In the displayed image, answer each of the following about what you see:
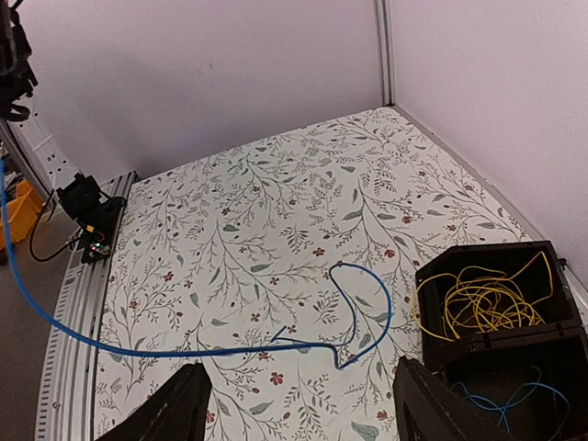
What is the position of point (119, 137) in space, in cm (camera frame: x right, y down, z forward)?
(-45.9, -21.2, 71.4)

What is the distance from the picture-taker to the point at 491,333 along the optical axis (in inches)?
9.72

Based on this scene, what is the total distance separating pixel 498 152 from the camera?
0.474 metres

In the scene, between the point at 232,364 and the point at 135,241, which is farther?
the point at 135,241

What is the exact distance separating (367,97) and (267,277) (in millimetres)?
601

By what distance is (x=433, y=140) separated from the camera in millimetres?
644

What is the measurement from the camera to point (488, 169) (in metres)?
0.518

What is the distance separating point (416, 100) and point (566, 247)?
1.610 feet

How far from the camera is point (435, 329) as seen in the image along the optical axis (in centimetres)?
30.2

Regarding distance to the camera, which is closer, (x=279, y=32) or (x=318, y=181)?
(x=318, y=181)

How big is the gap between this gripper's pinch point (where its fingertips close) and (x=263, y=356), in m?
0.296

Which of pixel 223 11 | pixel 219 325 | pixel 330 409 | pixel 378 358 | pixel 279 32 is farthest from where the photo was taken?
pixel 279 32

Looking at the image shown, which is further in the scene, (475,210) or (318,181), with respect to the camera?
(318,181)

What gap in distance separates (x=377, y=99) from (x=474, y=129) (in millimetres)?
356

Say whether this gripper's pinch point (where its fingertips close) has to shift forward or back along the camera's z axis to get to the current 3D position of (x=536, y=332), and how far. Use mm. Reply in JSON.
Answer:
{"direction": "forward", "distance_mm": 139}

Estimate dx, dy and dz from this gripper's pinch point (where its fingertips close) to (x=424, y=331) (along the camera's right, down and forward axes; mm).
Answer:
(136, 67, 206)

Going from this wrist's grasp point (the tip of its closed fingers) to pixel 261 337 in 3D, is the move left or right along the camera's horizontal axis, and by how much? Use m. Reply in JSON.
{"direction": "left", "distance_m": 0.045}

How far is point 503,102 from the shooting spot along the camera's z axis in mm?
416

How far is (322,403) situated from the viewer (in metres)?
0.307

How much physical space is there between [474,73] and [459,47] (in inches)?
2.33

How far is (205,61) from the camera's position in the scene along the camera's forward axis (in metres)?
0.650

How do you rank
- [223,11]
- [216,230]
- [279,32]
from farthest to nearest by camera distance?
[279,32] > [223,11] > [216,230]

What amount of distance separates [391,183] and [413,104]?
0.307m

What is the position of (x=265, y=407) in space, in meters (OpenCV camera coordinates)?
(-0.035, 0.216, 0.314)

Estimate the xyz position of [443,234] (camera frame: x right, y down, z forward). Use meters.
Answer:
(0.225, 0.025, 0.441)

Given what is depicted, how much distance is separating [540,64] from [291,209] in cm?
46.8

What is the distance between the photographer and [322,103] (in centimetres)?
79.1
